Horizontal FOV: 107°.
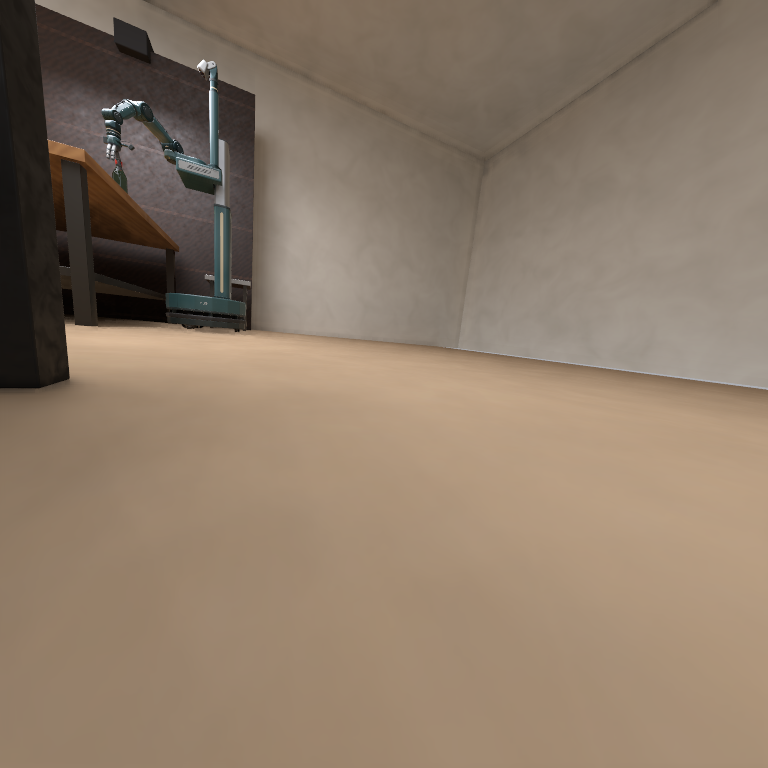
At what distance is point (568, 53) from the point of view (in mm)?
2767

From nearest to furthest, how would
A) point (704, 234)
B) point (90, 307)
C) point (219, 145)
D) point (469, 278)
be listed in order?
point (90, 307) → point (219, 145) → point (704, 234) → point (469, 278)

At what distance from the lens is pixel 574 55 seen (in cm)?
278.0

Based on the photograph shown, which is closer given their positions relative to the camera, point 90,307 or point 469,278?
point 90,307

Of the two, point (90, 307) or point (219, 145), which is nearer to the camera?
point (90, 307)

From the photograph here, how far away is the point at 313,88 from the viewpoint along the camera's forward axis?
3376 millimetres

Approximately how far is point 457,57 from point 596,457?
4.39 m

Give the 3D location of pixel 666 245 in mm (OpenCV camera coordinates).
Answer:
(2528, -1239, 2512)

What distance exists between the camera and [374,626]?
95 millimetres

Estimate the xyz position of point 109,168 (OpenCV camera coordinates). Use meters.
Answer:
(-2.454, -1.927, 2.510)

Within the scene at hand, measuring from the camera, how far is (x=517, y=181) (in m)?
3.95

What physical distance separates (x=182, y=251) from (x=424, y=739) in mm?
3725

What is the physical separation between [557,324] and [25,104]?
3.99 meters

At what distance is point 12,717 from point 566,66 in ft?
15.77

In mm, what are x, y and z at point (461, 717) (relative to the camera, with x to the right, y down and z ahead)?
(20, 88, 74)

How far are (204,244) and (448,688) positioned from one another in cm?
371.2

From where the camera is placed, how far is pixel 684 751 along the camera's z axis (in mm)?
72

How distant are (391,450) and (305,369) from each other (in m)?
0.47

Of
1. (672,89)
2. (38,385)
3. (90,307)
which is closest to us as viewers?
(38,385)

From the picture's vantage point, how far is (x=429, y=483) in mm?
193

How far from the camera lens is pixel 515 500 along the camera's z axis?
182 millimetres

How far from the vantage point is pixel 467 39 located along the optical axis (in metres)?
2.73
